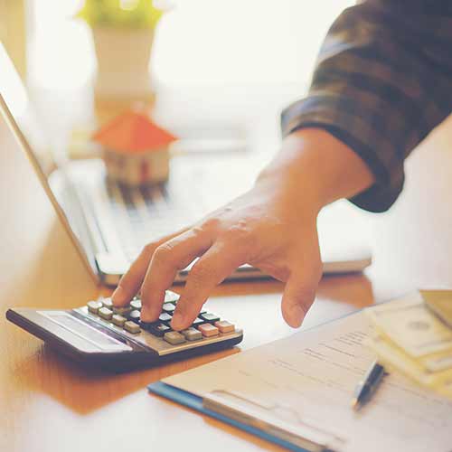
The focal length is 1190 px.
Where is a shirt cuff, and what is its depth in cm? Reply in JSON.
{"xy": [354, 141], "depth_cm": 98.4}
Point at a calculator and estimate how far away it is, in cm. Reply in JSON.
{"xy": [126, 334], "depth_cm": 83.4}
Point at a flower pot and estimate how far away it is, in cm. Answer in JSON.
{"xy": [123, 63], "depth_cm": 170.0}
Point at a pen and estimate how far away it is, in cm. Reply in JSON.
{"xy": [368, 385], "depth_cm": 77.5}
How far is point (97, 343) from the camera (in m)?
0.81
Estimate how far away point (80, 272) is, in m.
1.00
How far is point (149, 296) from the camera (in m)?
0.85
